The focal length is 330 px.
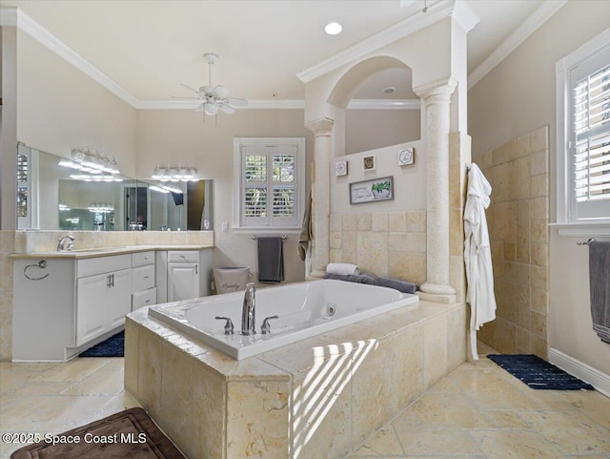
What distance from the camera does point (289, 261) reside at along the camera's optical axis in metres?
4.38

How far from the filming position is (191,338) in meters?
1.62

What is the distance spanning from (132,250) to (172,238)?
109cm

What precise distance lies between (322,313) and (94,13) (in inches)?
120

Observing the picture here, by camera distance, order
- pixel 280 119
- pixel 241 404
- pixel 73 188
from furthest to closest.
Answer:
1. pixel 280 119
2. pixel 73 188
3. pixel 241 404

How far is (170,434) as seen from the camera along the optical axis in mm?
1557

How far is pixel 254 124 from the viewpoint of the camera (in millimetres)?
4469

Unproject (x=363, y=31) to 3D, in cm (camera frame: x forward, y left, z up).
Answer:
(284, -50, 169)

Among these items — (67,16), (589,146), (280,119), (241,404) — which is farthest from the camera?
(280,119)

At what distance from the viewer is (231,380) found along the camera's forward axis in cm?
123

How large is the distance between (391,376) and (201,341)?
100 centimetres

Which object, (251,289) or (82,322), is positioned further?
(82,322)

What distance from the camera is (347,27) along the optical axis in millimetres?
2773

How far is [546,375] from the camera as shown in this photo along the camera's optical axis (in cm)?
230

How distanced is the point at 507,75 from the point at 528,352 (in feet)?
7.95

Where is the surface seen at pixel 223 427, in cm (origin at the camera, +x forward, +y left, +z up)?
(122, 30, -73)

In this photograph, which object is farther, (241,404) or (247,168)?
(247,168)

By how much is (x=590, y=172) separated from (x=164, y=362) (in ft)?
9.23

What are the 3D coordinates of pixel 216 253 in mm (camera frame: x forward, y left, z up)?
(4492, 1192, -322)

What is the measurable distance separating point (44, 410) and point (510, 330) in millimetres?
3440

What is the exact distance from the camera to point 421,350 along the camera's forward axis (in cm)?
202

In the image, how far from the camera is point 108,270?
304 centimetres

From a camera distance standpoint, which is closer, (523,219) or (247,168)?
(523,219)
